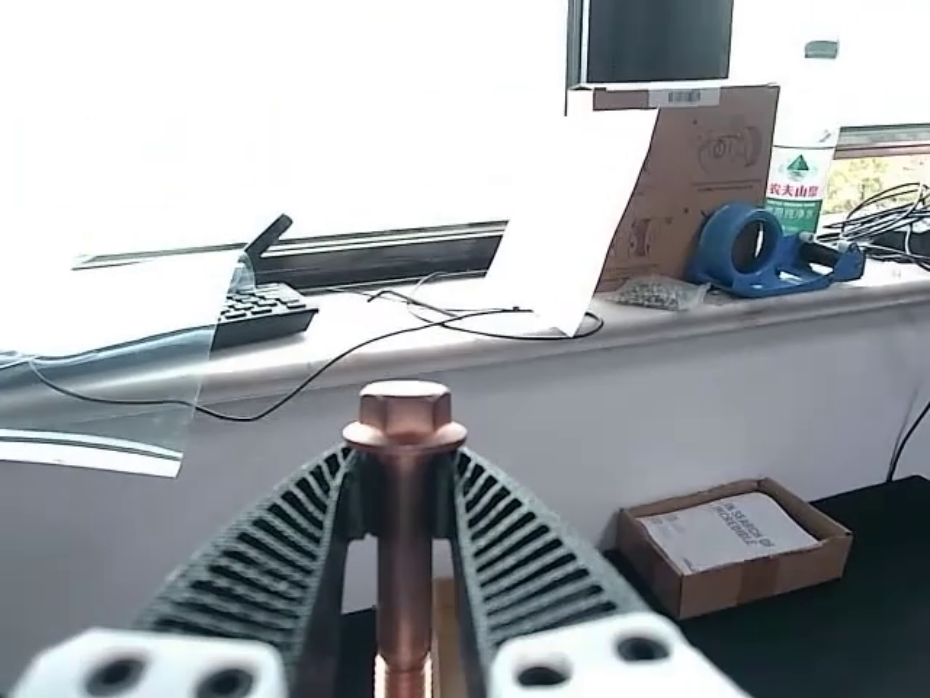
Q1. The cardboard box at column 737, row 582: how wide?
A1. about 12.3 cm

Q2. How far does the black cloth at column 850, row 639 lie from the point of view of this shot?
A2. about 67.3 cm

Q3. In terms of distance to the camera, which is greater: the copper bolt at column 404, row 425 or the cardboard box at column 737, row 582?
A3. the cardboard box

